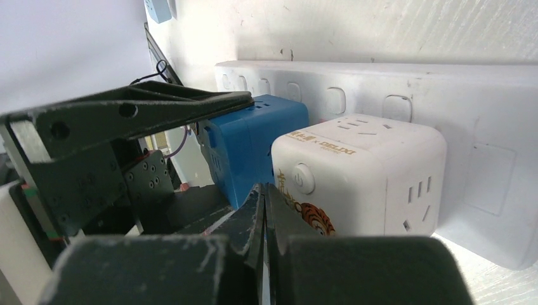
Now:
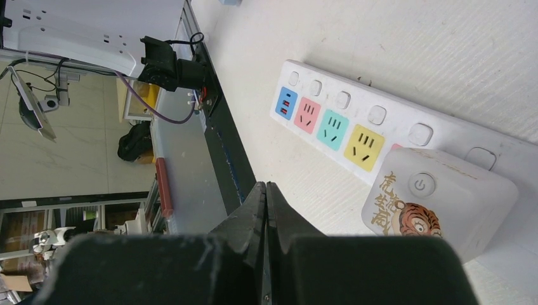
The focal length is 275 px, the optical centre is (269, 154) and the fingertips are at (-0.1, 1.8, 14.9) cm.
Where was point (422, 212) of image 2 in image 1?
[316, 212]
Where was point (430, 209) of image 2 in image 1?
[319, 207]
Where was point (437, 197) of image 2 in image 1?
[319, 190]
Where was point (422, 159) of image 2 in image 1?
[299, 145]
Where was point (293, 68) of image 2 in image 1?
[221, 71]
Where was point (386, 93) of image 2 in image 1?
[299, 63]
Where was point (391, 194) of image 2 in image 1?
[288, 196]
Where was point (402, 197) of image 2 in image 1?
[296, 198]
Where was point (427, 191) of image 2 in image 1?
[309, 185]
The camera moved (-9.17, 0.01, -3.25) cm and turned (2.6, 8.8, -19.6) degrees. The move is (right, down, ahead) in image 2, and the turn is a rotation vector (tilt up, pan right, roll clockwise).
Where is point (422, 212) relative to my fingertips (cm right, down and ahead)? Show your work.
Same point in image 1: (316, 212)
Lens distortion: small
Without the rotation = (316, 212) rotated by (-2.6, -8.8, 19.6) degrees = (250, 230)
Parallax in x = 250 - 422 = -172 px
Pixels from centre = 250 - 269 = -19 px
Depth = (focal length * move right - pixels from centre * move ahead) / parallax = (275 * (-9.17) - (-19) * (-3.25)) / (-172) = (-2521.75 - 61.75) / (-172) = -2583.5 / (-172) = 15.0 cm
Right of the camera = (x - centre x) * depth / focal length = (422 - 269) * 15.0 / 275 = 8.3 cm
Down from the camera = (y - centre y) * depth / focal length = (212 - 154) * 15.0 / 275 = 3.2 cm
Offset = (right, down, depth) - fingertips = (8.3, 3.2, 15.0) - (-0.1, 1.8, 14.9) = (8.4, 1.4, 0.1) cm
Between the fingers? no
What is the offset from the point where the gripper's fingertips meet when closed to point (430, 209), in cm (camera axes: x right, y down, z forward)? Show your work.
Same point in image 1: (319, 207)
Lens distortion: small
Without the rotation = (319, 207) rotated by (-2.6, -8.8, 19.6) degrees = (255, 226)
Parallax in x = 255 - 430 = -175 px
Pixels from centre = 255 - 269 = -14 px
Depth = (focal length * move right - pixels from centre * move ahead) / parallax = (275 * (-9.17) - (-14) * (-3.25)) / (-175) = (-2521.75 - 45.5) / (-175) = -2567.25 / (-175) = 14.7 cm
Right of the camera = (x - centre x) * depth / focal length = (430 - 269) * 14.7 / 275 = 8.6 cm
Down from the camera = (y - centre y) * depth / focal length = (209 - 154) * 14.7 / 275 = 2.9 cm
Offset = (right, down, depth) - fingertips = (8.6, 2.9, 14.7) - (-0.1, 1.8, 14.9) = (8.7, 1.1, -0.2) cm
Between the fingers? no
